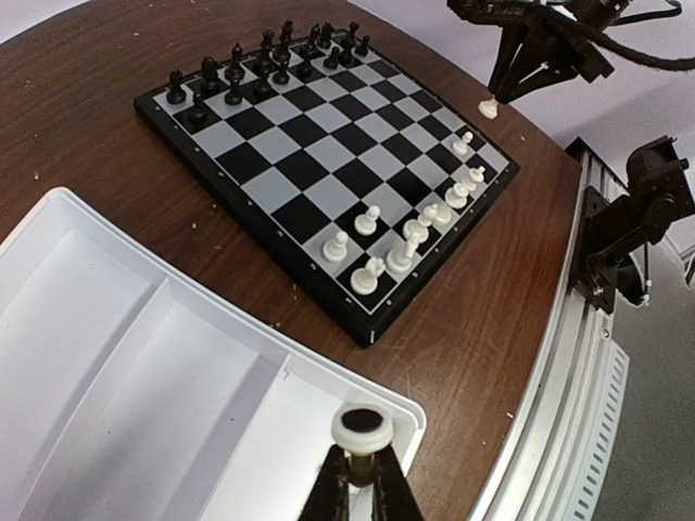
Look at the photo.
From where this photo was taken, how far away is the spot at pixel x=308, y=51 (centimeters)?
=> It's 33.7 cm away.
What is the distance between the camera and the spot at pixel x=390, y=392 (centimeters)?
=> Roughly 18.7 cm from the viewpoint.
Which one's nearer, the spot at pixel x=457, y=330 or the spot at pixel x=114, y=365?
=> The spot at pixel x=114, y=365 is nearer the lens.
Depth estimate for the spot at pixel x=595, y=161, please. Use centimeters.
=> Depth: 50.2 cm.
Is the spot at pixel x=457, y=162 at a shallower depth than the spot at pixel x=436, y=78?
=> Yes
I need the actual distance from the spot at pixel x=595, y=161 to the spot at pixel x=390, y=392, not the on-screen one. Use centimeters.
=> About 55.1 cm apart.
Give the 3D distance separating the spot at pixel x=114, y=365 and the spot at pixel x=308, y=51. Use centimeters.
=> Close to 34.1 cm.
